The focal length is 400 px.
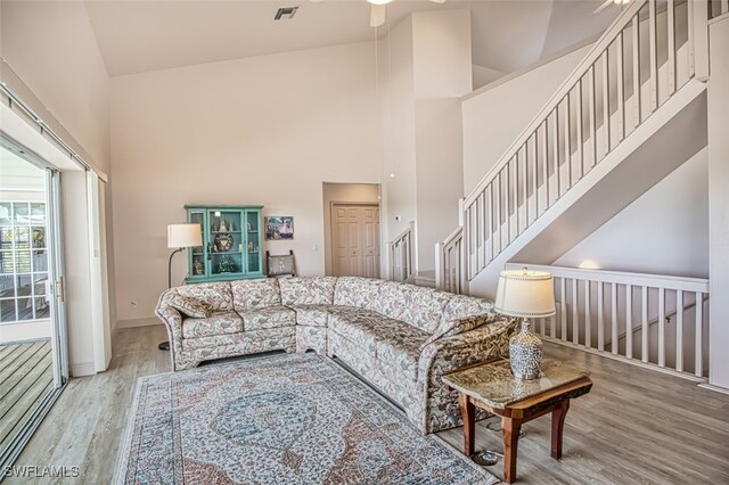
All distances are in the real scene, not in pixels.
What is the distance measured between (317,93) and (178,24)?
9.01ft

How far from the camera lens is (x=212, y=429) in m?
2.75

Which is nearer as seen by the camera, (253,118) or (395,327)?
(395,327)

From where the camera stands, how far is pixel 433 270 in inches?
272

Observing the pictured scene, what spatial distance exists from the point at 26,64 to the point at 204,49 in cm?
389

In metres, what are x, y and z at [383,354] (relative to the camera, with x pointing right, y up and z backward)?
(0.15, -0.89, -3.16)

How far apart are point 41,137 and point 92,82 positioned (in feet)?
7.37

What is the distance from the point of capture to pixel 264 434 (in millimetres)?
2666

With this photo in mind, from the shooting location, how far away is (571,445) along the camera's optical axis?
246 cm

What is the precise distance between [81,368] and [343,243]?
557 cm

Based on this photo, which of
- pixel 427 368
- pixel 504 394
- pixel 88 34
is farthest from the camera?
pixel 88 34

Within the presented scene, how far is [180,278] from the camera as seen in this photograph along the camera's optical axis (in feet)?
20.7

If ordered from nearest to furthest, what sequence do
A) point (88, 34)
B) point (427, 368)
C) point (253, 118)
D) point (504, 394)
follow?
point (504, 394), point (427, 368), point (88, 34), point (253, 118)

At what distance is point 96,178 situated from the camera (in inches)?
158

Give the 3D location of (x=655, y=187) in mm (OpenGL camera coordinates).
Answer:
(3213, 610, -4391)

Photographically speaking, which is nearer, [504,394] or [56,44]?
[504,394]

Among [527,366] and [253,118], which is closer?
[527,366]

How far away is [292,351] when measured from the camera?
14.5 feet

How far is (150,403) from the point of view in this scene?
3.22 metres

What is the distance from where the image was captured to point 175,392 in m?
3.44

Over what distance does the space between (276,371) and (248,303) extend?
123 centimetres

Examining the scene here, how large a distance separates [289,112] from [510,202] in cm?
426

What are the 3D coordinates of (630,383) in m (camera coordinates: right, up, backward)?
(2.22, -1.17, -3.32)
